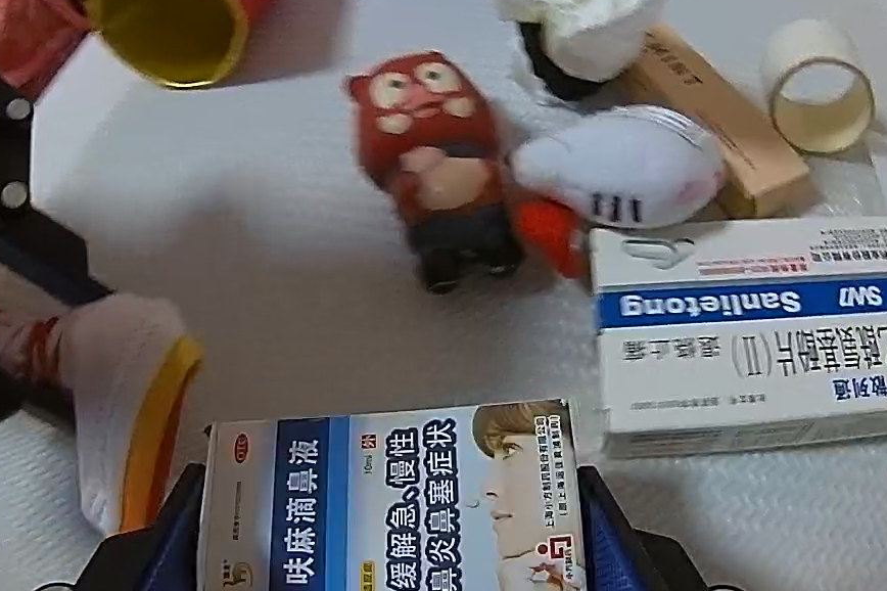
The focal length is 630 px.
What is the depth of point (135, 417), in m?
0.138
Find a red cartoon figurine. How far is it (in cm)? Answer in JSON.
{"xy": [426, 135], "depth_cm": 16.6}
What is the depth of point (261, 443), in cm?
11.4
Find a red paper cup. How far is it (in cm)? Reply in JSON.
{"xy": [177, 6], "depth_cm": 24.9}
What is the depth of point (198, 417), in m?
0.175
